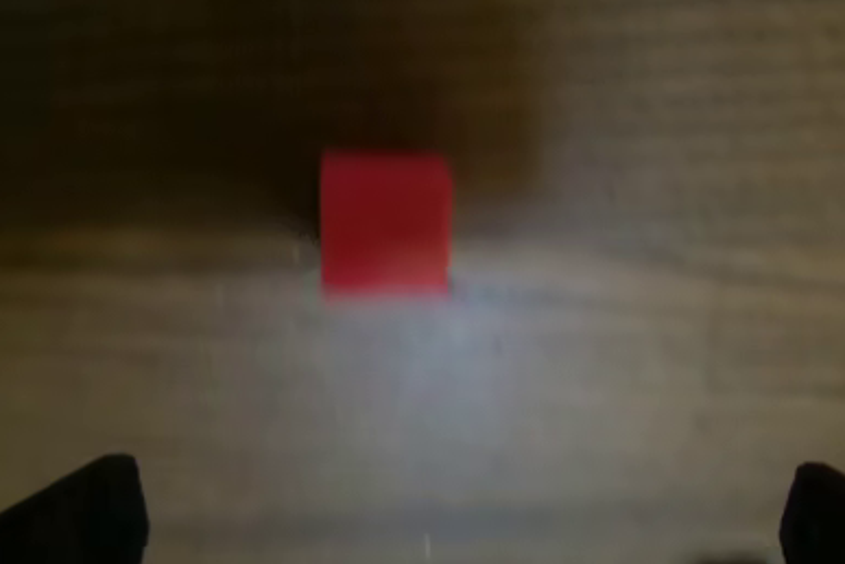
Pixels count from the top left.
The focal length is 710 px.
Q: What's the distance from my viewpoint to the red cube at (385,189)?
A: The red cube at (385,189) sits about 14.1 centimeters away.
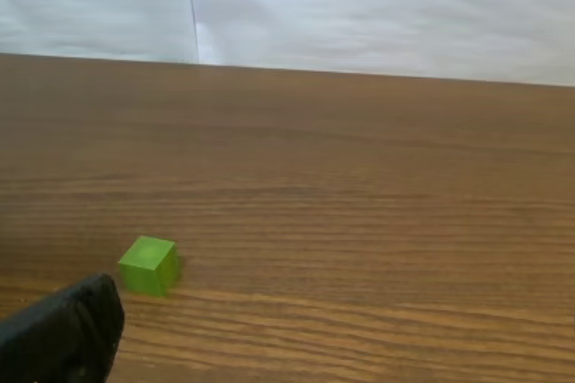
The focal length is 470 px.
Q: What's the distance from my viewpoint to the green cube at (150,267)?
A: The green cube at (150,267) sits about 29.5 centimeters away.
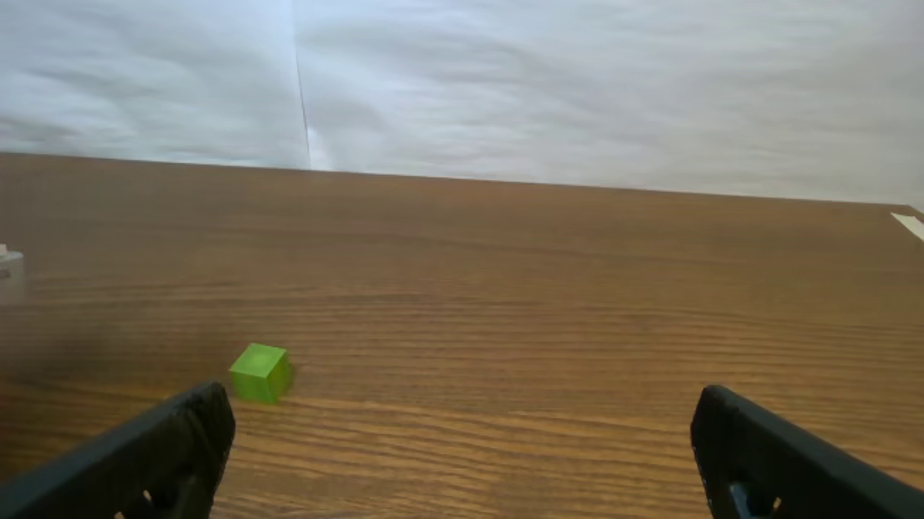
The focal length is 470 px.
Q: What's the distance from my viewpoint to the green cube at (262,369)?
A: The green cube at (262,369) sits about 29.9 centimeters away.
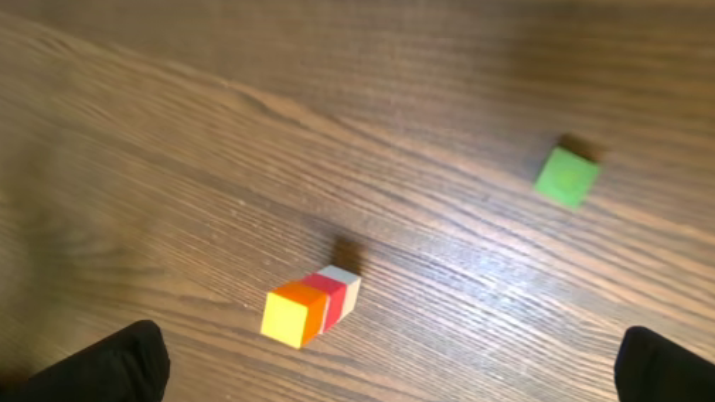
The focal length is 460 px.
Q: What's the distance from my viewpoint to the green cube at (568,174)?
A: The green cube at (568,174) sits about 25.9 centimeters away.
